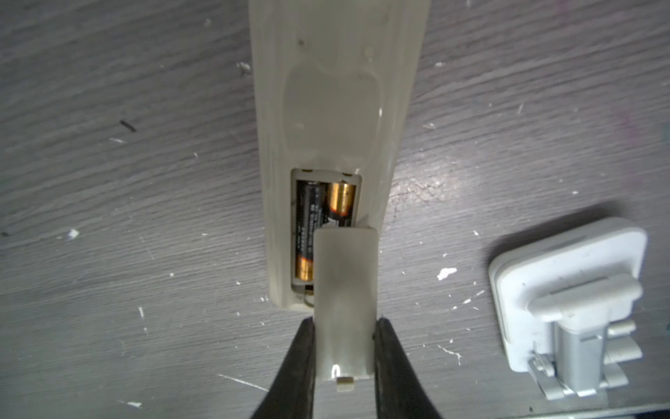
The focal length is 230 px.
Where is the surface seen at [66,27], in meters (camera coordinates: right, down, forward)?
(-0.092, -0.053, 0.077)

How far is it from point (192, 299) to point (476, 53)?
0.181 metres

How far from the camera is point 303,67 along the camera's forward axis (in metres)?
0.066

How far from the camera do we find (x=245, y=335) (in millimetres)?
157

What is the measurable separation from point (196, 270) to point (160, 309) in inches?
1.78

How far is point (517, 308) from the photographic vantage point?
0.405 feet

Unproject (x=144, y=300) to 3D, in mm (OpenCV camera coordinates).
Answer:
(-119, 56, 140)

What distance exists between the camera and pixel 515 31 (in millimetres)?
78

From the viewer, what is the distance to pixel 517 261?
0.113m

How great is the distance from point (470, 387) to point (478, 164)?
0.614 ft

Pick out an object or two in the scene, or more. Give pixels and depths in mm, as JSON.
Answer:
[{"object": "cover", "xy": [344, 276], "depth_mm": 85}, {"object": "remote control", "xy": [337, 91], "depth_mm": 69}]

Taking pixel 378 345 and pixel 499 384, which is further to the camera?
pixel 499 384

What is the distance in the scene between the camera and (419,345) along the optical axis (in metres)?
0.163

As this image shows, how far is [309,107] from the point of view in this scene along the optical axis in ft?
0.231

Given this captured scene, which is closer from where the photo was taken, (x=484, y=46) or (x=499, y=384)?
(x=484, y=46)

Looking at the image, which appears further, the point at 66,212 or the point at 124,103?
the point at 66,212

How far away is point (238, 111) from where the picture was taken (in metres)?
0.090

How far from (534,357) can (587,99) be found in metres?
0.151
